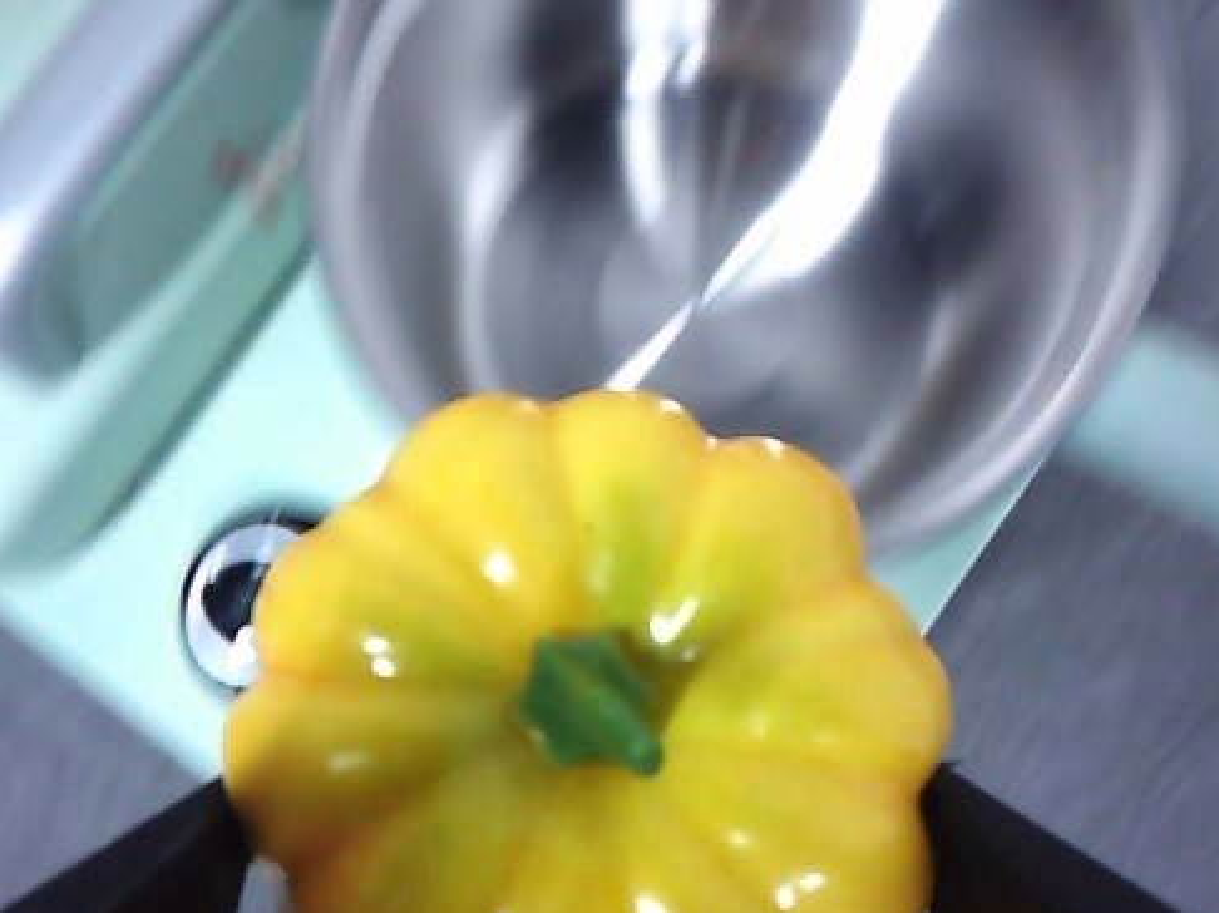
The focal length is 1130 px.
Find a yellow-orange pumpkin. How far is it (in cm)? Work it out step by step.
Location: (585, 743)
Opposite edges: (226, 752), (939, 752)
Apparent span = 939 - 226 = 713 px
Actual span ~ 6.8 cm
Distance = focal length * actual span / apparent span = 1130 * 6.8 / 713 = 10.8 cm
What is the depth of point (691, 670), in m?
0.11
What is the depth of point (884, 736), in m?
0.11
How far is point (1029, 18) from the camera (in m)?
0.21
